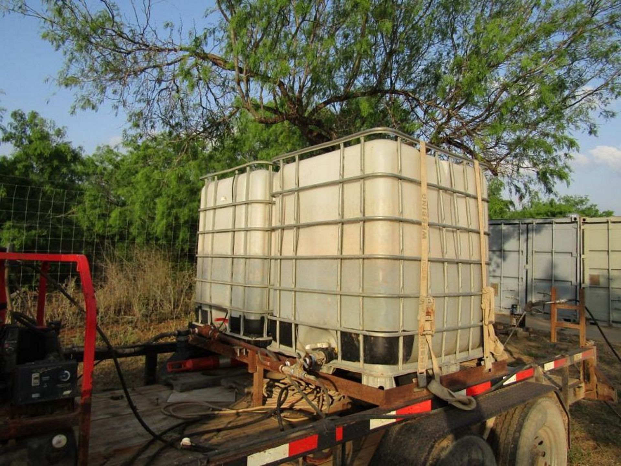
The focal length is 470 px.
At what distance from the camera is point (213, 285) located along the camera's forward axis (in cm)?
445

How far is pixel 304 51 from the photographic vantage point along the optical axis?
327 inches

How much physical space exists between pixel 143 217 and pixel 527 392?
8.52m

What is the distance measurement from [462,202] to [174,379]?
2.88 m

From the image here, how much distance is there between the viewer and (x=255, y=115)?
8875mm

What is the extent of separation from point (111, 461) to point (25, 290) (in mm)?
5745

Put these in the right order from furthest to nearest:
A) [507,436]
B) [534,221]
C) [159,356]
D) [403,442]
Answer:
[534,221] > [159,356] > [507,436] > [403,442]

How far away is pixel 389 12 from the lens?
8250mm

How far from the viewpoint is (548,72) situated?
755 cm

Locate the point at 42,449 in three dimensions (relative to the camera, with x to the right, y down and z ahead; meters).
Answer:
(-1.12, 0.91, 1.95)

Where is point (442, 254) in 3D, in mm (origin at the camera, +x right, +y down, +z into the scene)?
(908, 148, 3205)

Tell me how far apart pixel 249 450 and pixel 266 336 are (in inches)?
69.9

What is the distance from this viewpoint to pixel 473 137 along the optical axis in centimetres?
848

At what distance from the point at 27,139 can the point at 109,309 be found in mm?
5316

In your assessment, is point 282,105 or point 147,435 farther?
point 282,105

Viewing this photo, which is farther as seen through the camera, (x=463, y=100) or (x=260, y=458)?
(x=463, y=100)

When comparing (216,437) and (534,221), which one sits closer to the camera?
(216,437)

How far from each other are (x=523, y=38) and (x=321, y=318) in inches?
277

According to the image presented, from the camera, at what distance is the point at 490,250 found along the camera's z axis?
14.0 metres

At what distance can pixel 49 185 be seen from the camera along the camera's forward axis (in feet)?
34.3

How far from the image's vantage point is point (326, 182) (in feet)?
10.5

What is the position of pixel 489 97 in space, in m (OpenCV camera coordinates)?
(3.22, -2.42, 8.35)

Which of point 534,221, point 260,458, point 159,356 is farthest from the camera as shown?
point 534,221
